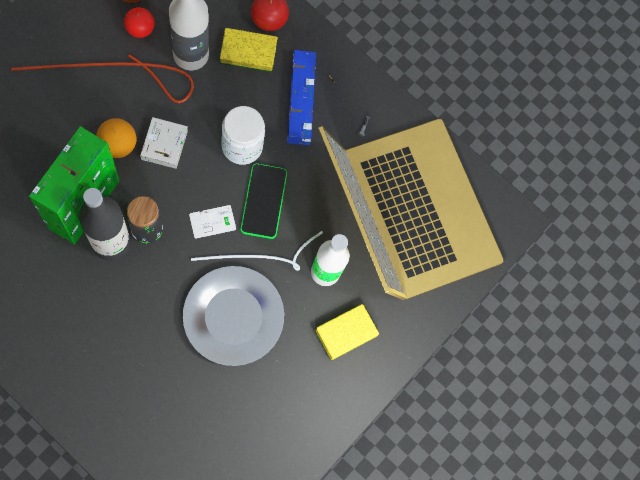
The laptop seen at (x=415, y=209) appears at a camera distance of 6.5ft.
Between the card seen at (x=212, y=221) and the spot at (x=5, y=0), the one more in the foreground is the card seen at (x=212, y=221).
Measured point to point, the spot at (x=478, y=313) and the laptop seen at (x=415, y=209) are 2.9ft apart.
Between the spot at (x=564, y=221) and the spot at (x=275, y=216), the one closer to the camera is the spot at (x=275, y=216).
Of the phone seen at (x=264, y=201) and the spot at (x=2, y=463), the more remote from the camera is the spot at (x=2, y=463).
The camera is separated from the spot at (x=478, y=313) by 9.2ft.
